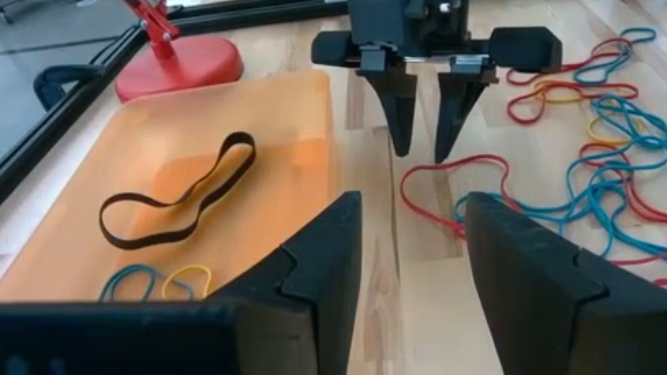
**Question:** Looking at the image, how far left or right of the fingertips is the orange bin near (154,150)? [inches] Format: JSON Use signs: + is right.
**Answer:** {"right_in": -8.5}

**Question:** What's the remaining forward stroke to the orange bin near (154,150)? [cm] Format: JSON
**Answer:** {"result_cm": 28.3}

